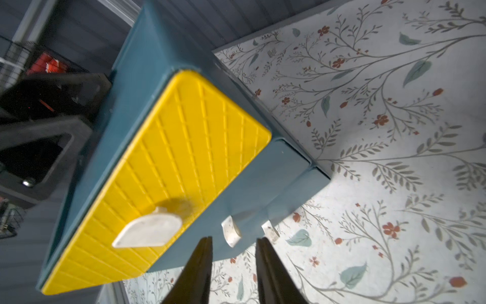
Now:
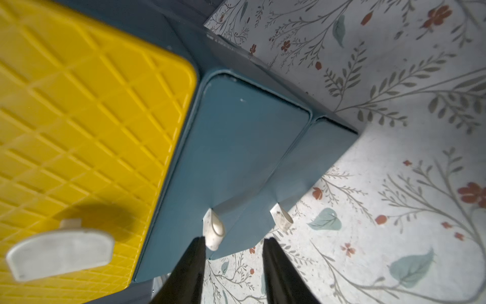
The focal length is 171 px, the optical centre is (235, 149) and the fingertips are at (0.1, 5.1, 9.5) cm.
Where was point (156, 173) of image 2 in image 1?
[223, 185]
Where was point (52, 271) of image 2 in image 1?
[134, 243]
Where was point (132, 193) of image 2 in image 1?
[202, 195]
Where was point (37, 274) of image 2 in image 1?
[127, 243]
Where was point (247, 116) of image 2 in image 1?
[282, 162]
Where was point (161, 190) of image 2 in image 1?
[217, 197]
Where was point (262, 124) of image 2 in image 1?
[286, 167]
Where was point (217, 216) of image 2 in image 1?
[234, 222]
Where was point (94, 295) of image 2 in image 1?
[118, 276]
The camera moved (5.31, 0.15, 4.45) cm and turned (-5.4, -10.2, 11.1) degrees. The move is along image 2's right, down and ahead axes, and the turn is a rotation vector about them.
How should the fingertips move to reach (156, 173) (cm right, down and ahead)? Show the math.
Match in image 1: (223, 185)
Lens distortion: small
Without the rotation = (223, 185) rotated by (5.4, 10.2, -11.1) degrees = (259, 167)
Shift in x = 259 - 156 = 103 px
Pixels from centre = 259 - 235 = 24 px
Depth = (focal length * move right - pixels from centre * move ahead) / shift = (171 * 5.31 - 24 * 4.45) / 103 = (908.01 - 106.8) / 103 = 801.21 / 103 = 7.8 cm
Right of the camera = (x - centre x) * depth / focal length = (156 - 235) * 7.8 / 171 = -3.6 cm
Down from the camera = (y - centre y) * depth / focal length = (173 - 149) * 7.8 / 171 = 1.1 cm
From the fingertips = (right, down, depth) - fingertips = (-3.6, 1.1, 7.8) - (0.1, 5.1, 9.5) = (-3.7, -4.0, -1.7) cm
If I closed now, would that point be between the fingertips? no
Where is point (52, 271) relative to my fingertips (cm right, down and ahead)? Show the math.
Match in image 1: (134, 243)
Lens distortion: small
Without the rotation = (134, 243) rotated by (5.4, 10.2, -11.1) degrees = (191, 230)
Shift in x = 191 - 52 = 139 px
Pixels from centre = 191 - 235 = -44 px
Depth = (focal length * move right - pixels from centre * move ahead) / shift = (171 * 5.31 - (-44) * 4.45) / 139 = (908.01 - (-195.8)) / 139 = 1103.81 / 139 = 7.9 cm
Right of the camera: about -8.6 cm
Down from the camera: about 5.3 cm
From the fingertips = (right, down, depth) - fingertips = (-8.6, 5.3, 7.9) - (0.1, 5.1, 9.5) = (-8.7, 0.2, -1.6) cm
If I closed now, would that point be between the fingertips? no
